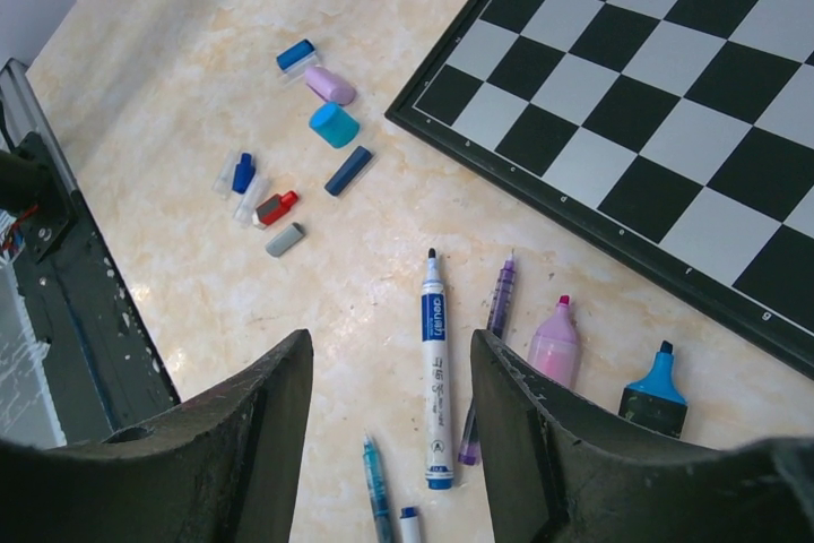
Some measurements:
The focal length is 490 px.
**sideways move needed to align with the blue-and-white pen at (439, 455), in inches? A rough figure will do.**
right by 1

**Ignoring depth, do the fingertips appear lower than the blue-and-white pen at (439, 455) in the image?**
No.

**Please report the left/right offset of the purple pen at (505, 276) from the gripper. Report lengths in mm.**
right by 62

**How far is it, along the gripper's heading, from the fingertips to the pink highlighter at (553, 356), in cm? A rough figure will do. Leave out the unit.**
5

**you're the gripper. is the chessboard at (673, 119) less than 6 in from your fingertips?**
No.

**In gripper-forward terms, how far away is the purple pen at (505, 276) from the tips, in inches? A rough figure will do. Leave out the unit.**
4

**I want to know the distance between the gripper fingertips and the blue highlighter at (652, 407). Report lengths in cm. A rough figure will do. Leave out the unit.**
14

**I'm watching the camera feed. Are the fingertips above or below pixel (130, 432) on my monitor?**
Above.

